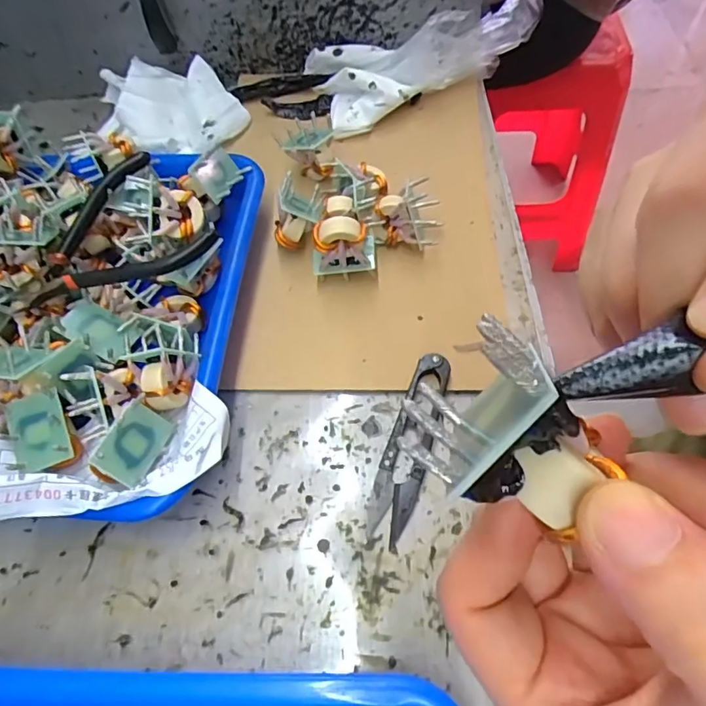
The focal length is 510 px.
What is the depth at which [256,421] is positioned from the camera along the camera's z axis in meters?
0.288

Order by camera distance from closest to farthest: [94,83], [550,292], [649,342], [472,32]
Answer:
[649,342]
[472,32]
[94,83]
[550,292]

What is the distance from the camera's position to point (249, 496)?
0.267m

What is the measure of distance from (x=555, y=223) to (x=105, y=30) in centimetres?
90.8

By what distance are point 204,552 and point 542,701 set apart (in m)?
0.186

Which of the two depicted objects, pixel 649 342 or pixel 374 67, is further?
pixel 374 67

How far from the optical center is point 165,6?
1.291 feet

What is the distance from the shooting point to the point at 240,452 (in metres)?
0.280

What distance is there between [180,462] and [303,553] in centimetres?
7.5

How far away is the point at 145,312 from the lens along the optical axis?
29.9cm

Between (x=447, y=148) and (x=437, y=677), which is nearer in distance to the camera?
(x=437, y=677)

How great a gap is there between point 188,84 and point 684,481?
0.424 m

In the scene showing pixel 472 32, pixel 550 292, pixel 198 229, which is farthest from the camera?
pixel 550 292

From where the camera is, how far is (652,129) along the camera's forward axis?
4.534 feet

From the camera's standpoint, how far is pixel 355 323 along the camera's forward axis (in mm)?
312

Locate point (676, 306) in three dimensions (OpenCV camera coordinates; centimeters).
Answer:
(6.5, -0.9, 10.2)

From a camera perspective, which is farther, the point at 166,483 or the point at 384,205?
the point at 384,205

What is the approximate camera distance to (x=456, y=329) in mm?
306

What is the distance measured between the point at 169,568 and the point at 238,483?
2.03 inches

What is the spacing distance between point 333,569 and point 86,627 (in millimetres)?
120

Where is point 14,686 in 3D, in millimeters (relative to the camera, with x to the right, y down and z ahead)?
(-136, 134, 204)

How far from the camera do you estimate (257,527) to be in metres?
0.257

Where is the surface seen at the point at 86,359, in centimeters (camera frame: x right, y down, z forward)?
(-14.6, 0.4, 27.8)
